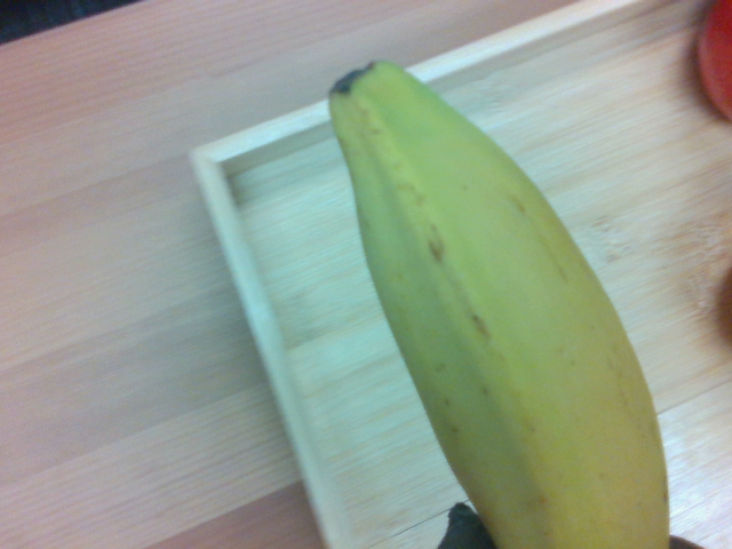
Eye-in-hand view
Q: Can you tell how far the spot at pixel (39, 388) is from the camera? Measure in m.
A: Roughly 0.30 m
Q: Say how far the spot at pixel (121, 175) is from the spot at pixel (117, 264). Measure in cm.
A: Roughly 4 cm
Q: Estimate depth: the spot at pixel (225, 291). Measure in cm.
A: Roughly 32 cm
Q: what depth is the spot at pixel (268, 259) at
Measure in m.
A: Roughly 0.31 m
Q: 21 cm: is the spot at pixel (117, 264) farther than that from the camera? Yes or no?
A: Yes
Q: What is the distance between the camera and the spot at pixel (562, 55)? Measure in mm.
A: Roughly 328 mm
